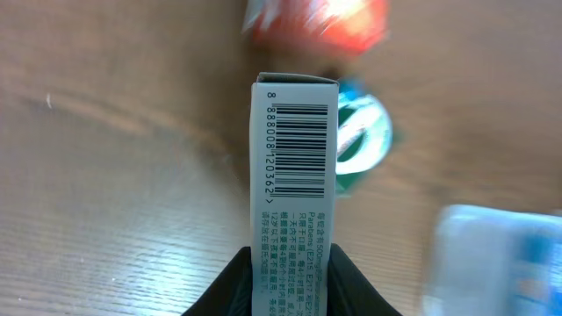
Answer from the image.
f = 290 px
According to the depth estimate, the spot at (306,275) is 0.083 meters from the camera.
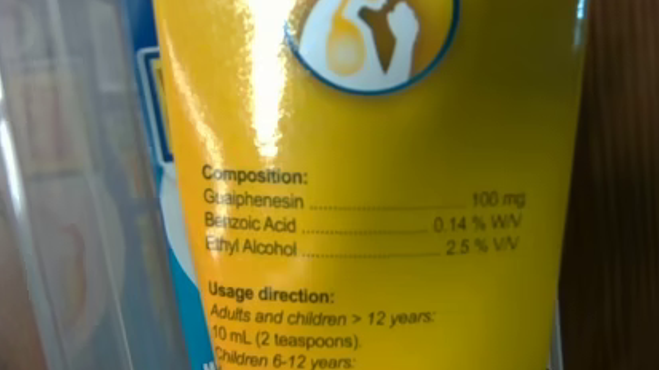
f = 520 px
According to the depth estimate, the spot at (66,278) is 0.232 meters from the camera.
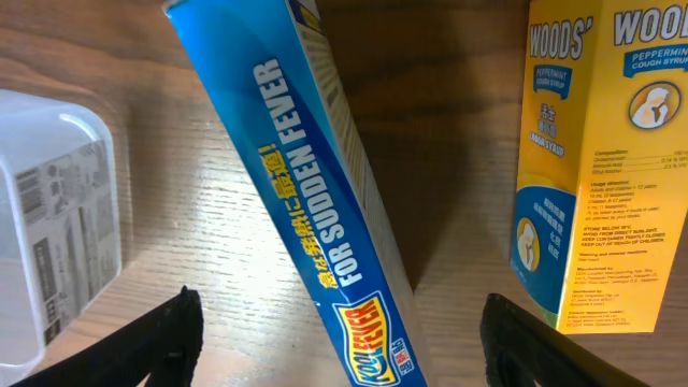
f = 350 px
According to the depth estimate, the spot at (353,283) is 0.092 meters from the camera.
